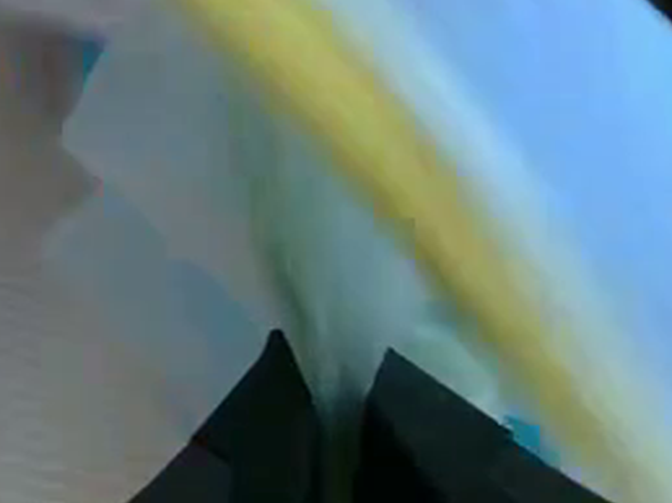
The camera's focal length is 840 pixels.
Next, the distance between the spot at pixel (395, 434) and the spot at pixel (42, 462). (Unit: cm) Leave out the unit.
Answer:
12
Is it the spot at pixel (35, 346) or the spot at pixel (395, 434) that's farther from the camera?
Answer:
spot at pixel (35, 346)
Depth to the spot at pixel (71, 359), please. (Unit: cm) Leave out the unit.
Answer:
18
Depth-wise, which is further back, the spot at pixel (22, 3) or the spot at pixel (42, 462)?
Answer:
spot at pixel (22, 3)
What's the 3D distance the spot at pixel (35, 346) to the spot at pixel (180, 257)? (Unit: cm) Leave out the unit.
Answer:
4
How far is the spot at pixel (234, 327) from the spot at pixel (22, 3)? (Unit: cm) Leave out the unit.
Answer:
10
